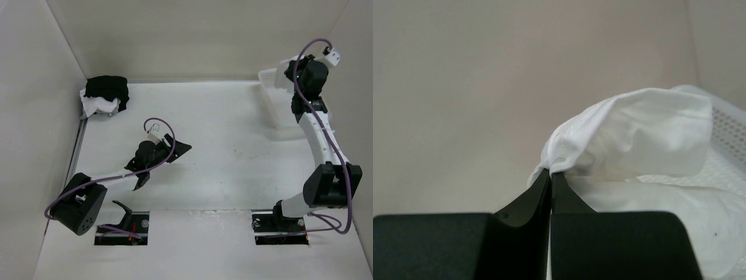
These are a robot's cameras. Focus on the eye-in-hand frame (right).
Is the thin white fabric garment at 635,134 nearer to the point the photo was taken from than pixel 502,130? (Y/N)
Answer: Y
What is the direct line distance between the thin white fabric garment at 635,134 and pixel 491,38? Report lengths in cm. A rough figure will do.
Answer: 25 cm
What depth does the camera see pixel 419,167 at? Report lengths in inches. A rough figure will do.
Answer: 17 in
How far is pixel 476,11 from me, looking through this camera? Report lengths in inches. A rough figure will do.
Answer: 11 in
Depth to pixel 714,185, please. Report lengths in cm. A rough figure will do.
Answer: 40 cm
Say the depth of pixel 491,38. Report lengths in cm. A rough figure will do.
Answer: 32 cm
